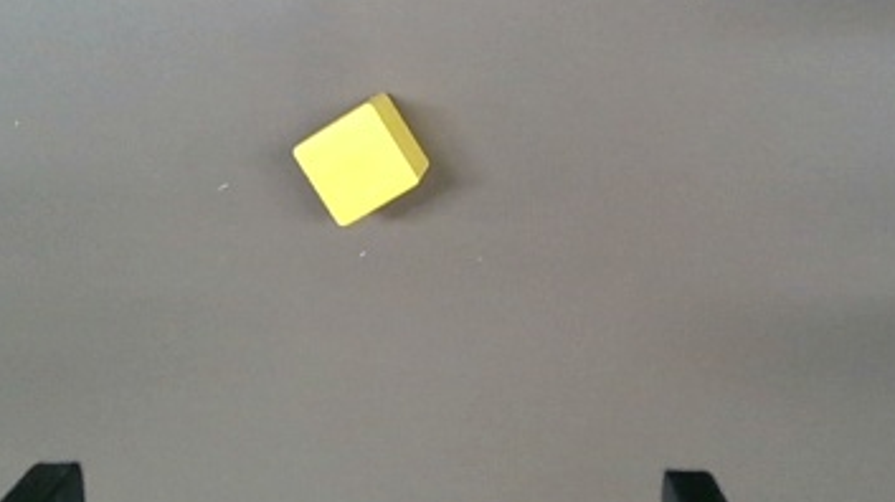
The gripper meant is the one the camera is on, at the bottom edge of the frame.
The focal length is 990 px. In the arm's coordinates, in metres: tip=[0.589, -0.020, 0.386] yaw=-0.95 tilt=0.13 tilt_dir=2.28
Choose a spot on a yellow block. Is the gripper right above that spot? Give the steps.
Yellow block: pixel (366, 158)
Spot straight below the gripper: (511, 158)
Error right in the picture ≈ -0.070 m
Error up in the picture ≈ 0.007 m
Picture right, in the arm's axes = (cos(yaw), sin(yaw)) = (cos(-0.95), sin(-0.95)) = (0.582, -0.813)
Picture up, in the arm's axes = (-sin(yaw), cos(yaw)) = (0.813, 0.582)
Move = error right × picture right + error up × picture up = -0.070 × (0.582, -0.813) + 0.007 × (0.813, 0.582) = (-0.035, 0.061) m
Goal = tip + move = (0.589, -0.020) + (-0.035, 0.061) = (0.554, 0.041) m
Length of the move = √((-0.035)² + 0.061²) = 0.070 m
Lined up (within 0.02 m)? 0.070 ≥ 0.02, so no
